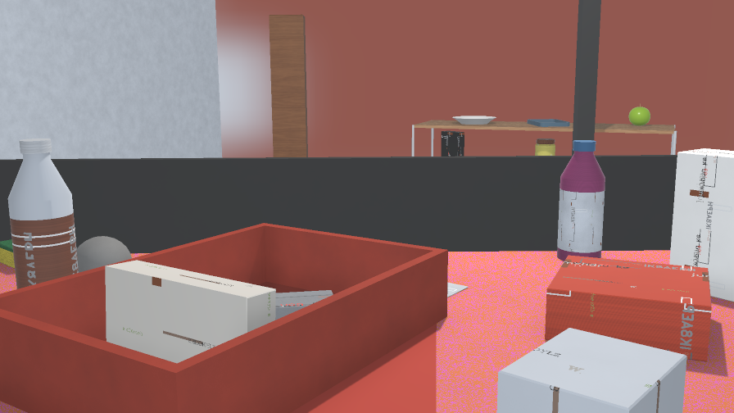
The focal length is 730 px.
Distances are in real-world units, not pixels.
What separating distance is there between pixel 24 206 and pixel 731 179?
2.501 feet

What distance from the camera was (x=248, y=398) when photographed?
0.536 metres

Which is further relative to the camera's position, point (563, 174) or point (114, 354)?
point (563, 174)

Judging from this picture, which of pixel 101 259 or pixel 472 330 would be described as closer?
pixel 472 330

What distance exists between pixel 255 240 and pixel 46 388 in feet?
1.202

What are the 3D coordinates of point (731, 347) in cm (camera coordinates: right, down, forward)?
(35.1, 13.6, 70.7)

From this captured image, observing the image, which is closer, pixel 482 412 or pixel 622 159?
pixel 482 412

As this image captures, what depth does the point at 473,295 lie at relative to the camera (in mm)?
874

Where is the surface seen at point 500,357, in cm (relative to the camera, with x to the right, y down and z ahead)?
(12.5, 14.1, 68.7)

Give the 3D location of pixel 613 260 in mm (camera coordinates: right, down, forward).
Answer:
(275, 61, 818)

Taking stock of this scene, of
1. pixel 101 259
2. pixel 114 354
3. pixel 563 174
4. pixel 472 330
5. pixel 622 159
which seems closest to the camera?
pixel 114 354

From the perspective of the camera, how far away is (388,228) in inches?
52.22

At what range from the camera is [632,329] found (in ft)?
2.278

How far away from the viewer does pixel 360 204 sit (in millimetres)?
1318

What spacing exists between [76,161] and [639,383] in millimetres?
1176

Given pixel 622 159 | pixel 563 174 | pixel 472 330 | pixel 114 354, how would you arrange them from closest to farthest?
pixel 114 354 < pixel 472 330 < pixel 563 174 < pixel 622 159

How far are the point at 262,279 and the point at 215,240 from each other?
102 millimetres

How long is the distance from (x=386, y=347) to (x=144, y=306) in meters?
0.224

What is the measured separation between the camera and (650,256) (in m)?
1.046

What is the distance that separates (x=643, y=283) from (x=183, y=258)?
482mm

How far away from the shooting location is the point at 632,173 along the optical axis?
1305 millimetres

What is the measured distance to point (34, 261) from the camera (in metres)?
0.755

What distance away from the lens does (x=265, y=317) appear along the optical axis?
0.586m
